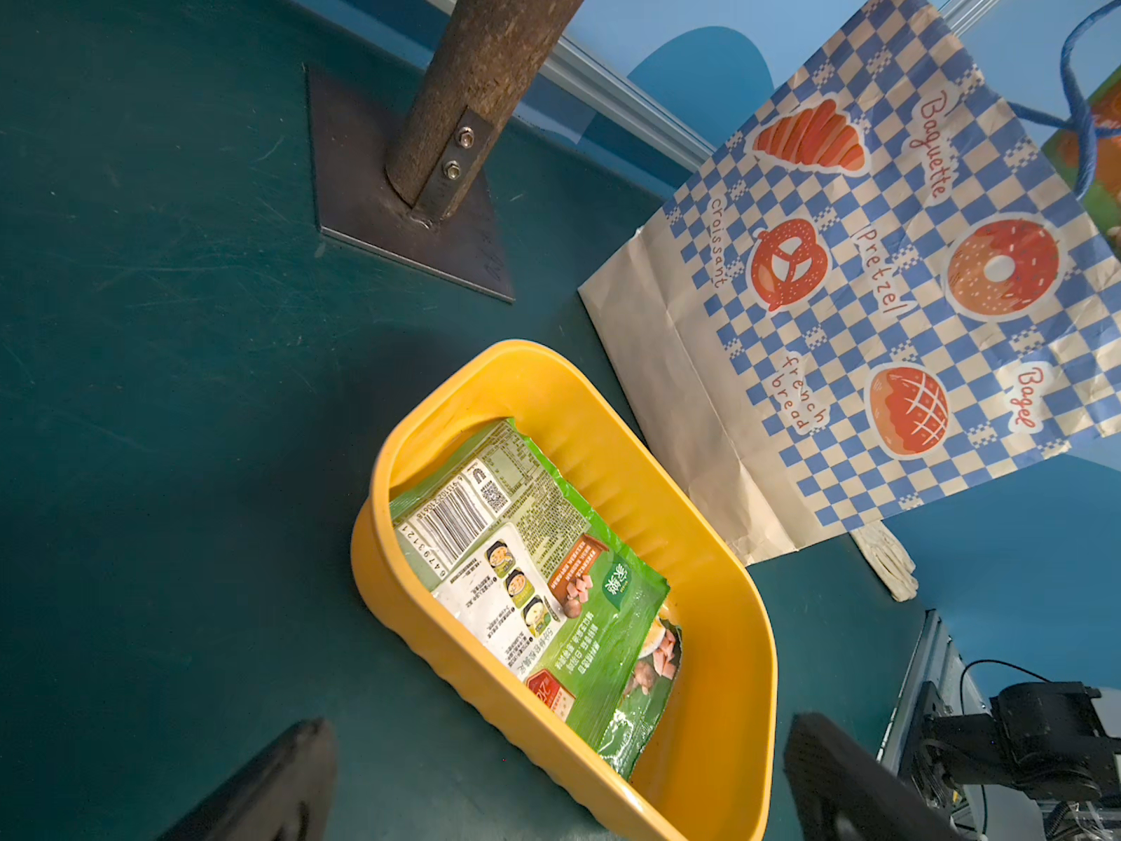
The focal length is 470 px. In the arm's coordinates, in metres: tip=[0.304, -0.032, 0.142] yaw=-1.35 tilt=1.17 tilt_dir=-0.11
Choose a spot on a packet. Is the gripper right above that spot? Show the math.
Packet: at (510, 547)
Going straight down, the gripper lands at: (357, 748)
Gap right in the picture ≈ 0.052 m
Gap up in the picture ≈ 0.085 m
Picture right, in the arm's axes = (cos(yaw), sin(yaw)) = (cos(-1.35), sin(-1.35)) = (0.219, -0.976)
Picture up, in the arm's axes = (-sin(yaw), cos(yaw)) = (0.976, 0.219)
Move = gap right × picture right + gap up × picture up = 0.052 × (0.219, -0.976) + 0.085 × (0.976, 0.219) = (0.094, -0.032) m
Goal = tip + move = (0.304, -0.032) + (0.094, -0.032) = (0.398, -0.064) m
Length of the move = √(0.094² + (-0.032)²) = 0.099 m
Lined up (within 0.02 m)? 0.099 ≥ 0.02, so no
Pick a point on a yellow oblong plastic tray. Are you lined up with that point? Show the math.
Yellow oblong plastic tray: at (696, 795)
Going straight down, the gripper lands at: (357, 748)
Gap right in the picture ≈ 0.167 m
Gap up in the picture ≈ -0.016 m
Picture right, in the arm's axes = (cos(yaw), sin(yaw)) = (cos(-1.35), sin(-1.35)) = (0.219, -0.976)
Picture up, in the arm's axes = (-sin(yaw), cos(yaw)) = (0.976, 0.219)
Move = gap right × picture right + gap up × picture up = 0.167 × (0.219, -0.976) + (-0.016) × (0.976, 0.219) = (0.021, -0.166) m
Goal = tip + move = (0.304, -0.032) + (0.021, -0.166) = (0.325, -0.198) m
Length of the move = √(0.021² + (-0.166)²) = 0.167 m
Lined up (within 0.02 m)? 0.167 ≥ 0.02, so no
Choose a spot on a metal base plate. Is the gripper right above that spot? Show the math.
Metal base plate: at (454, 249)
Going straight down, the gripper lands at: (357, 748)
Gap right in the picture ≈ -0.005 m, after correcting for the viewing angle (in raw pixels, the point is right of the landing spot)
Gap up in the picture ≈ 0.276 m
Picture right, in the arm's axes = (cos(yaw), sin(yaw)) = (cos(-1.35), sin(-1.35)) = (0.219, -0.976)
Picture up, in the arm's axes = (-sin(yaw), cos(yaw)) = (0.976, 0.219)
Move = gap right × picture right + gap up × picture up = -0.005 × (0.219, -0.976) + 0.276 × (0.976, 0.219) = (0.268, 0.065) m
Goal = tip + move = (0.304, -0.032) + (0.268, 0.065) = (0.572, 0.033) m
Length of the move = √(0.268² + 0.065²) = 0.276 m
Lined up (within 0.02 m)? 0.276 ≥ 0.02, so no
